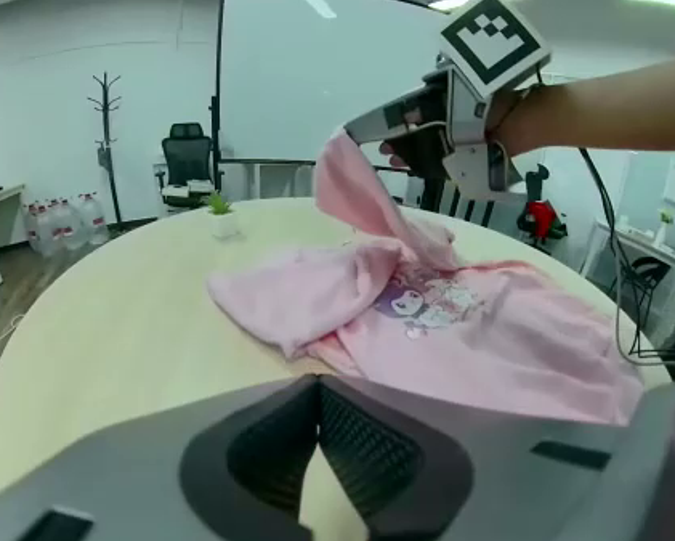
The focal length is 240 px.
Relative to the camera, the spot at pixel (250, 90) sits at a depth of 90.6 cm.
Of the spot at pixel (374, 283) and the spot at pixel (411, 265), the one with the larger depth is the spot at pixel (411, 265).
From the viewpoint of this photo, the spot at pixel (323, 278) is 27.3 cm away.
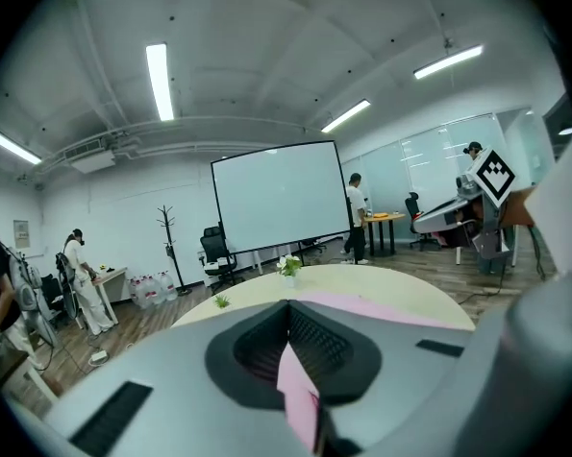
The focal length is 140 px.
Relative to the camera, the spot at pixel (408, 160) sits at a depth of 246.1 cm.
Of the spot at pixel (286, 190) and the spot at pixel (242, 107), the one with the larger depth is the spot at pixel (242, 107).
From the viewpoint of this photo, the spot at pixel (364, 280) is 56.8 cm away.
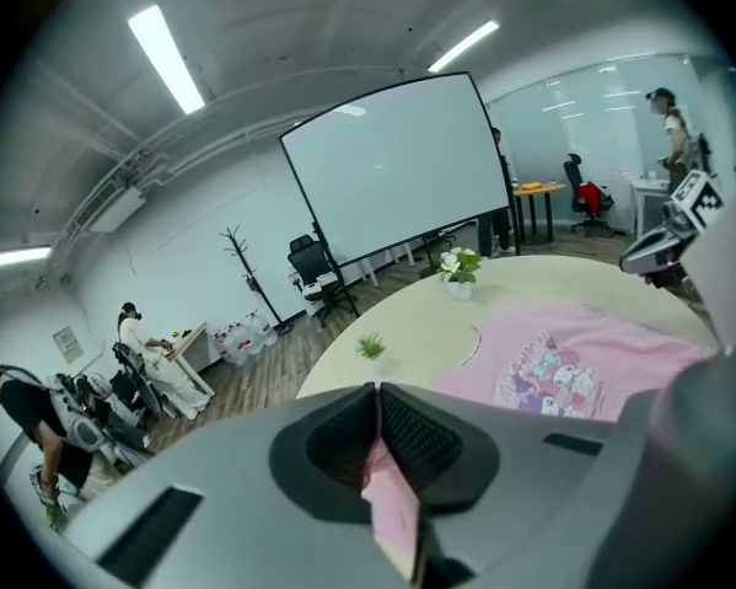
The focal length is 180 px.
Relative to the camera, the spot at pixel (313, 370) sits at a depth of 50.6 cm.
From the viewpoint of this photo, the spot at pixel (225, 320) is 250.8 cm away.
